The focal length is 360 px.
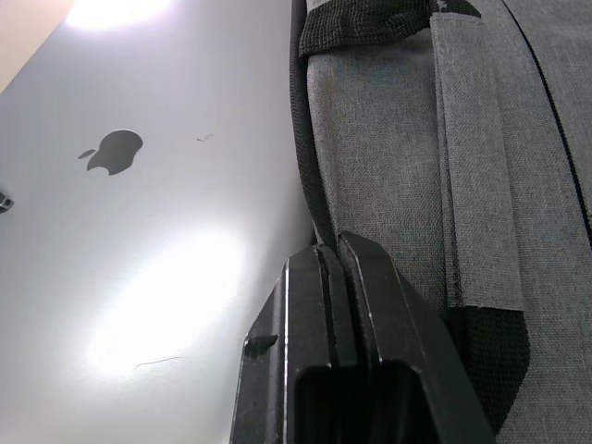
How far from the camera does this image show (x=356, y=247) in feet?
0.262

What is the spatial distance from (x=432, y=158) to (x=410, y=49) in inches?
1.79

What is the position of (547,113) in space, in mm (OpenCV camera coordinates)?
(83, -35, 118)

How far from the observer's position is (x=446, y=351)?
0.059 m

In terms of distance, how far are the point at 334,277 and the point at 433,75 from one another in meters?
0.088

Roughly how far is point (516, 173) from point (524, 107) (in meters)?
0.026

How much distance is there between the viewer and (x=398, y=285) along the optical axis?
68 mm

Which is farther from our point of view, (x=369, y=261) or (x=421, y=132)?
(x=421, y=132)

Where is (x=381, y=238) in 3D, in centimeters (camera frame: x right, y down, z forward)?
(2.4, 0.5, 10.0)

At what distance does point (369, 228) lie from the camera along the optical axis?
0.101 meters

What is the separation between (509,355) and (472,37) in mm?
100

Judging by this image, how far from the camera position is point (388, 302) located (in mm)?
64

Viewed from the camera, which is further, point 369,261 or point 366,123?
point 366,123

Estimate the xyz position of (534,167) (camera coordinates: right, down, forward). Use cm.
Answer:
(7.4, -1.6, 11.0)

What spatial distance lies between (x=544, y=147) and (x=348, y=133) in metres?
0.062

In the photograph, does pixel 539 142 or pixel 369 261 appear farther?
pixel 539 142

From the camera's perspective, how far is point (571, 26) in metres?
0.141

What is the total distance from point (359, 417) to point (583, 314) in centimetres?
7.2

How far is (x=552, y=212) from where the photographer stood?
4.11 inches

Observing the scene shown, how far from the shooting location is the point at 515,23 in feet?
0.455

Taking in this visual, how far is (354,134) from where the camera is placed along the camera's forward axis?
113 mm
